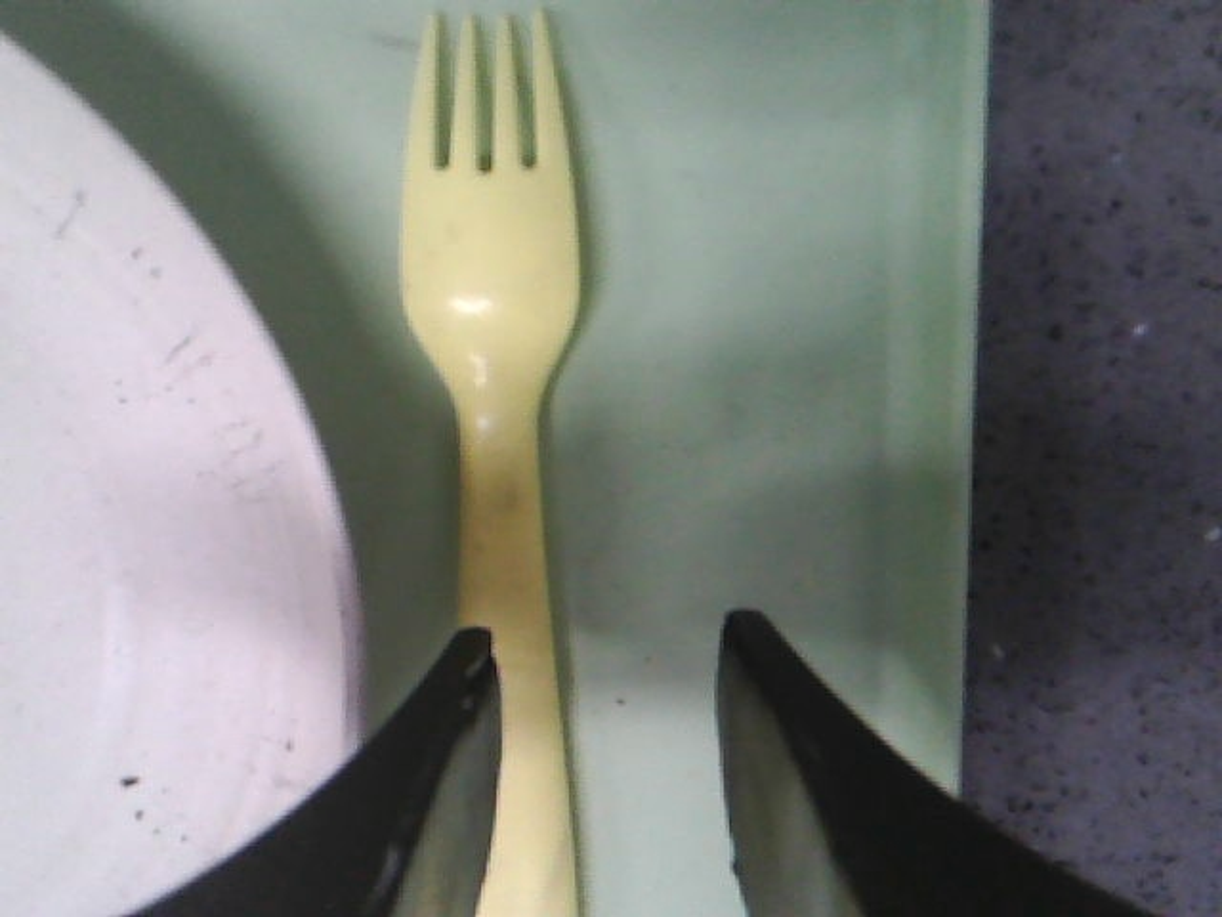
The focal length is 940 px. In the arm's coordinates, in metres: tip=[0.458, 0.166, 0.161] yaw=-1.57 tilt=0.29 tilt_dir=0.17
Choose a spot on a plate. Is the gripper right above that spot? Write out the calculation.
Plate: pixel (180, 625)
Spot straight below the gripper: (637, 618)
Offset right in the image ≈ -0.070 m
Offset up in the image ≈ 0.002 m
Image right, in the arm's axes = (cos(yaw), sin(yaw)) = (cos(-1.57), sin(-1.57)) = (0.001, -1.000)
Image up, in the arm's axes = (-sin(yaw), cos(yaw)) = (1.000, 0.001)
Move = offset right × image right + offset up × image up = -0.070 × (0.001, -1.000) + 0.002 × (1.000, 0.001) = (0.002, 0.070) m
New position = tip + move = (0.458, 0.166) + (0.002, 0.070) = (0.460, 0.236) m
Distance to move = √(0.002² + 0.070²) = 0.070 m
Lined up (within 0.02 m)? 0.070 ≥ 0.02, so no
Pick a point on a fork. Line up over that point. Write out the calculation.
Fork: pixel (489, 224)
Spot straight below the gripper: (637, 618)
Offset right in the image ≈ -0.020 m
Offset up in the image ≈ 0.061 m
Image right, in the arm's axes = (cos(yaw), sin(yaw)) = (cos(-1.57), sin(-1.57)) = (0.001, -1.000)
Image up, in the arm's axes = (-sin(yaw), cos(yaw)) = (1.000, 0.001)
Move = offset right × image right + offset up × image up = -0.020 × (0.001, -1.000) + 0.061 × (1.000, 0.001) = (0.061, 0.020) m
New position = tip + move = (0.458, 0.166) + (0.061, 0.020) = (0.519, 0.186) m
Distance to move = √(0.061² + 0.020²) = 0.064 m
Lined up already (within 0.02 m)? 0.064 ≥ 0.02, so no
